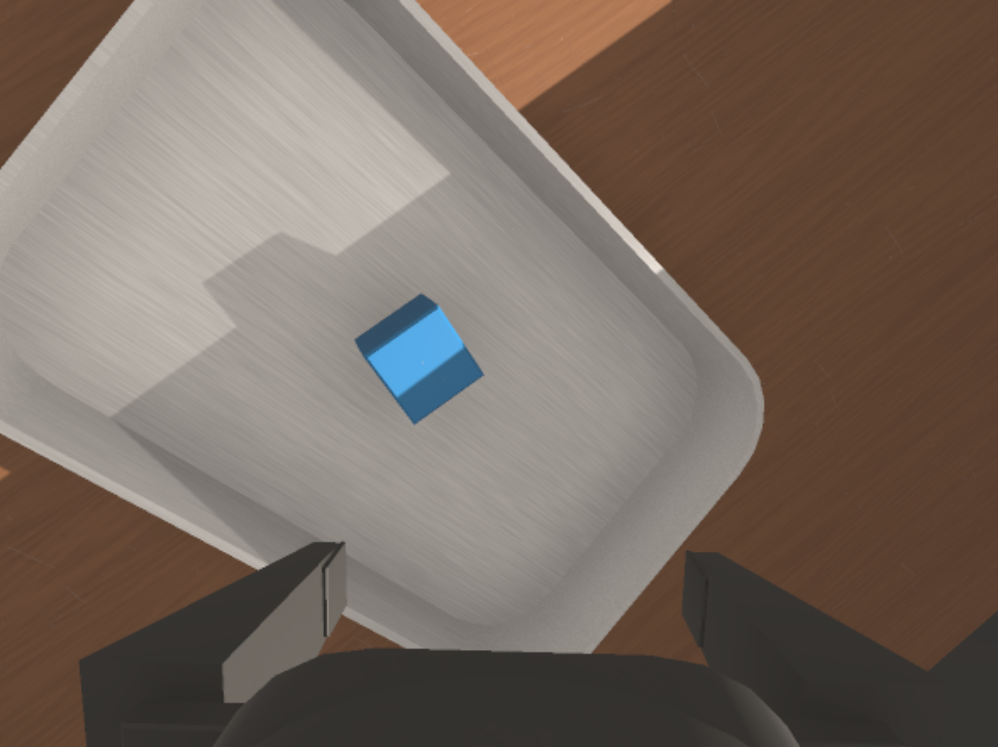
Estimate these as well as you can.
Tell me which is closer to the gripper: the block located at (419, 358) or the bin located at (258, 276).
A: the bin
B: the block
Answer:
B
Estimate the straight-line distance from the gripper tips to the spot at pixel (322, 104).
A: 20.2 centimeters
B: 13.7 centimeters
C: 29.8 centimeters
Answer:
A
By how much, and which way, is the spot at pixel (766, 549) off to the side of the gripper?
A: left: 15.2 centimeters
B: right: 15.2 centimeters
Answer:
B
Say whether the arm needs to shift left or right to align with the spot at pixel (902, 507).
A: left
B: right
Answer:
B
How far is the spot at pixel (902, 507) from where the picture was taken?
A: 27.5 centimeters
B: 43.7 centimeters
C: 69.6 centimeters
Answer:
B
